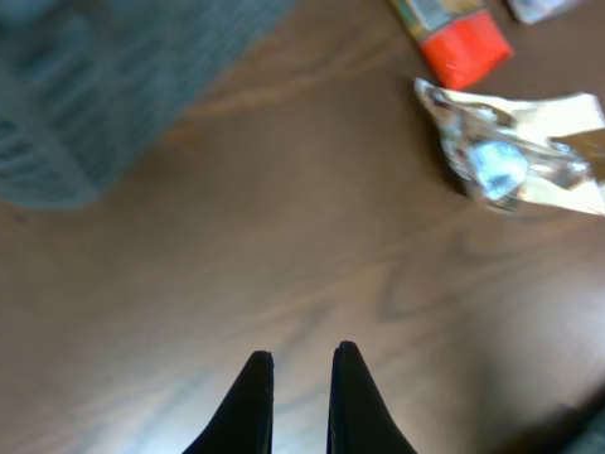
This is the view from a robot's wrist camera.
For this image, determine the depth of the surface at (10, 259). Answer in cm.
That's 28.3 cm.
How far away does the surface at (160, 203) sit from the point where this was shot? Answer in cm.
Close to 32.3 cm.
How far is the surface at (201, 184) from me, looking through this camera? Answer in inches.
I'd estimate 13.2 in.
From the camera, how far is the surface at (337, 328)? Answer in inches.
13.6 in from the camera.
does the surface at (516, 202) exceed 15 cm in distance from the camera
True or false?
True
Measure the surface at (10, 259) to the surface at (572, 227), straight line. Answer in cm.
Around 52.1 cm.
